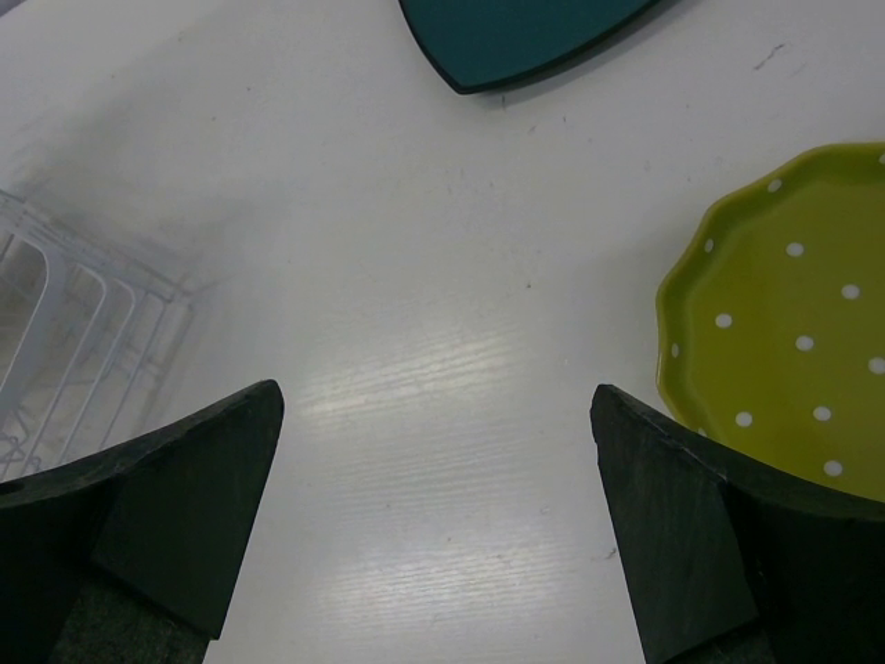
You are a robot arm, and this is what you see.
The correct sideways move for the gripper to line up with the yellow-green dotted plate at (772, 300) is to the right.
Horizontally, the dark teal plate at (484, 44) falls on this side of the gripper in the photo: right
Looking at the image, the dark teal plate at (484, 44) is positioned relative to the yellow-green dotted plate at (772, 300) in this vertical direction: up.
